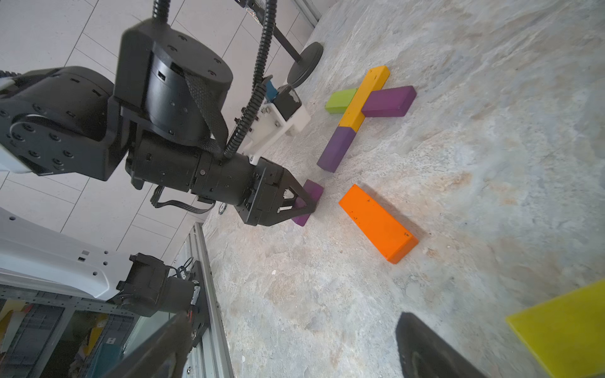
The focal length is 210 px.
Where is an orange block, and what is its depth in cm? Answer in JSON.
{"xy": [389, 237], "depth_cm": 18.9}
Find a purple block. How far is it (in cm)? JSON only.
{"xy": [389, 103], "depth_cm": 25.7}
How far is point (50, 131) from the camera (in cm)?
15.9
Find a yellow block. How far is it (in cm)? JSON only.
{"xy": [377, 76], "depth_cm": 29.7}
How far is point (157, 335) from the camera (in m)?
0.076
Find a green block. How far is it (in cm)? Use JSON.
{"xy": [341, 97], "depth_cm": 34.6}
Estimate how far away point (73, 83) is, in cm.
17.1
